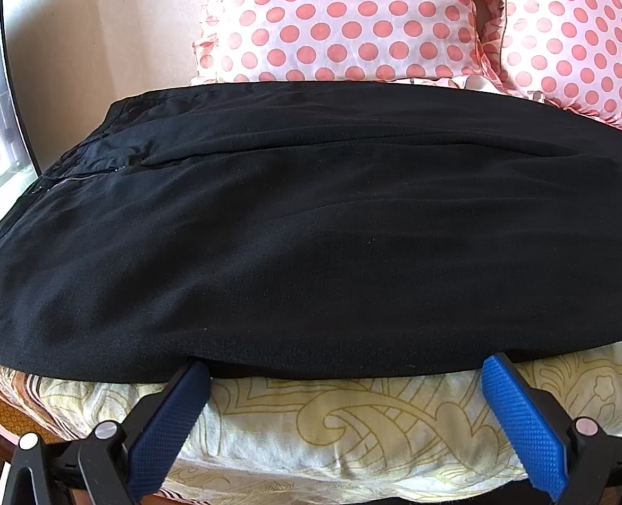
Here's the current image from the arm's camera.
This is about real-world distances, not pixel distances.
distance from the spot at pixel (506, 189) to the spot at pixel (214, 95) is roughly 39.7 cm
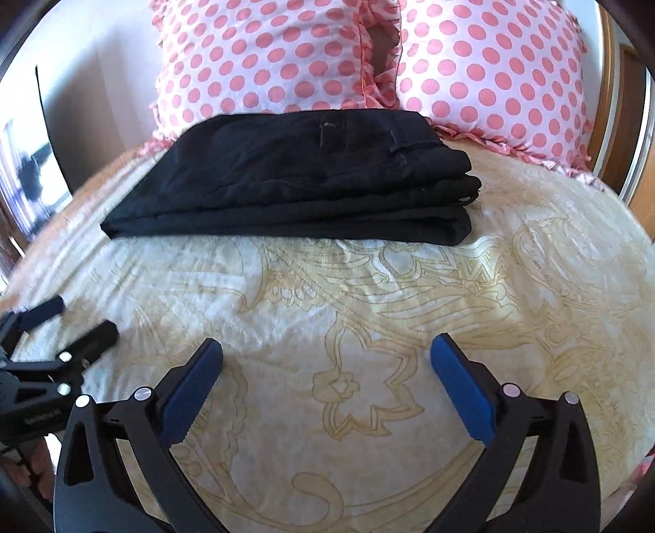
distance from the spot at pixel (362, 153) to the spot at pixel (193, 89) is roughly 36.4 cm
